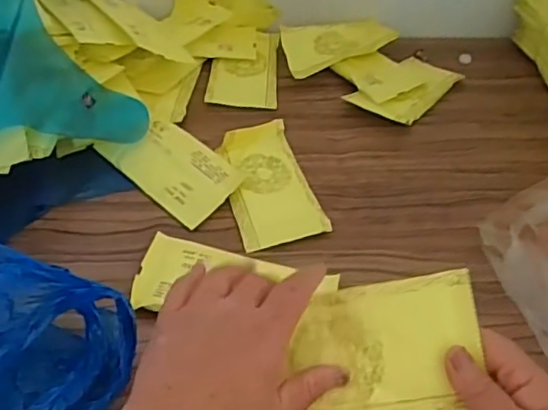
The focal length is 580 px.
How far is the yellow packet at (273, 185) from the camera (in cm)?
60.0
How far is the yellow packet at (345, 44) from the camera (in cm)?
76.6
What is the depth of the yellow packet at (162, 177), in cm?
61.1
